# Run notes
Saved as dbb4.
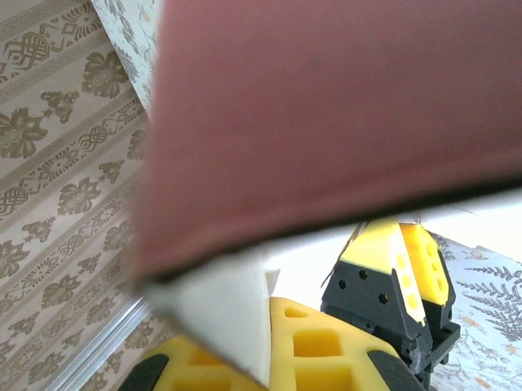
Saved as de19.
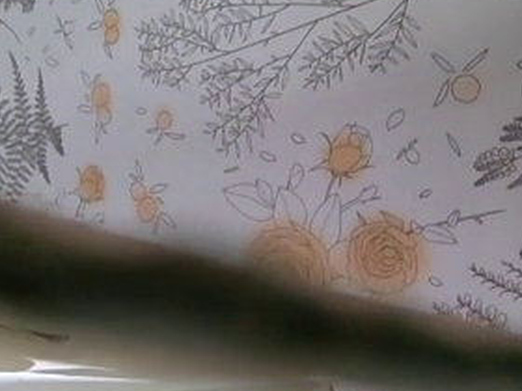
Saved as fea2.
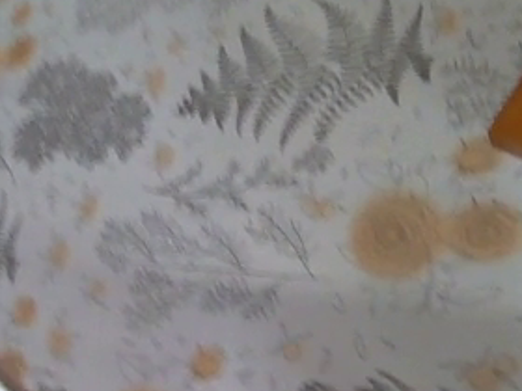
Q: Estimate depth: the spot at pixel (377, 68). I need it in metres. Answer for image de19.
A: 0.265
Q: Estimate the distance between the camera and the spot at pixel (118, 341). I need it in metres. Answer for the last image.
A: 0.424
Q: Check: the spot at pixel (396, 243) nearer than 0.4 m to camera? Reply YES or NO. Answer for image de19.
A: YES.
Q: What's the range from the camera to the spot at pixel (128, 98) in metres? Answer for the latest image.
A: 0.487
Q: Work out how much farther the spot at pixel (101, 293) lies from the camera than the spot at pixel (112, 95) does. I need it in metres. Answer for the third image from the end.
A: 0.204
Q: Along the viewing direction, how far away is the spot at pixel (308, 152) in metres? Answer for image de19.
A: 0.284
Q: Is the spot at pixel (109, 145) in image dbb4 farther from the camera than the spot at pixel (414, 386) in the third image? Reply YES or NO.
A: YES.
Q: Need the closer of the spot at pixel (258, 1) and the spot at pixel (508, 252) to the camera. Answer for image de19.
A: spot at pixel (508, 252)
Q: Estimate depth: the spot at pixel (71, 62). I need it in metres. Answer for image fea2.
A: 0.524
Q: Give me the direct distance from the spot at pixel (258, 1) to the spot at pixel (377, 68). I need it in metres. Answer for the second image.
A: 0.058
